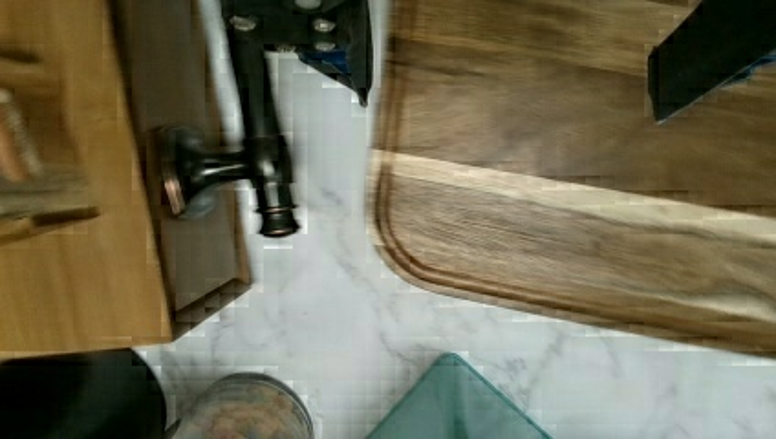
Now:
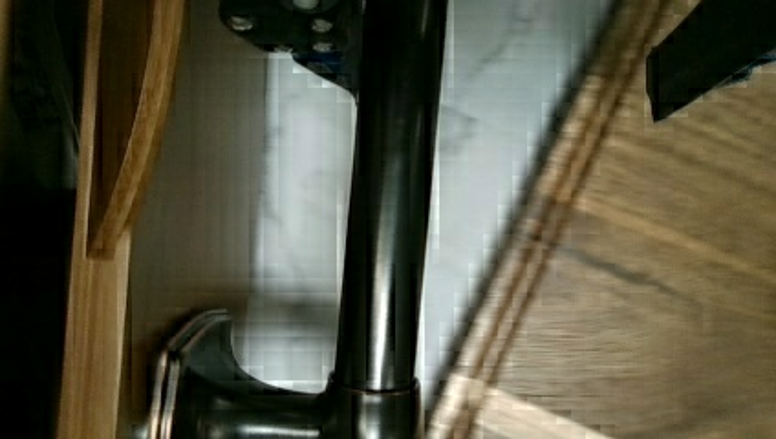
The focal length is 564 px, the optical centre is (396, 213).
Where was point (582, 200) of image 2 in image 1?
[415, 34]
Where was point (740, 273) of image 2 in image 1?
[515, 53]
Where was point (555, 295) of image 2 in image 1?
[415, 93]
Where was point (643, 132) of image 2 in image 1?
out of view
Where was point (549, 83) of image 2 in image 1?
out of view
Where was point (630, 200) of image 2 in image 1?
[443, 28]
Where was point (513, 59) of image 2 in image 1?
out of view
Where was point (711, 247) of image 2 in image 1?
[494, 43]
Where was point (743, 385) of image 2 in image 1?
[533, 116]
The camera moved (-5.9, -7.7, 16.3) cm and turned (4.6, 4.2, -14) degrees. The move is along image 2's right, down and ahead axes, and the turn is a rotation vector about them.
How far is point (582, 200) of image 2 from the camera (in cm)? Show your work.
Match in image 1: (415, 34)
Lens distortion: small
With the camera's turn undone = (415, 34) rotated by (-4.6, -4.2, 14) degrees = (410, 87)
Shift in x = 410 − 582 = -172 px
Pixels from centre = 410 − 396 = 14 px
Depth = (focal length × move right − pixels from centre × move ahead) / shift = (564 × (-5.9) − 14 × 16.3) / (-172) = (-3327.6 − 228.2) / (-172) = -3555.8 / (-172) = 20.7 cm
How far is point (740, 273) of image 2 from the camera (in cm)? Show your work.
Match in image 1: (515, 53)
Lens distortion: small
With the camera's turn undone = (515, 53) rotated by (-4.6, -4.2, 14) degrees = (500, 130)
Shift in x = 500 − 740 = -240 px
Pixels from centre = 500 − 396 = 104 px
Depth = (focal length × move right − pixels from centre × move ahead) / shift = (564 × (-5.9) − 104 × 16.3) / (-240) = (-3327.6 − 1695.2) / (-240) = -5022.8 / (-240) = 20.9 cm
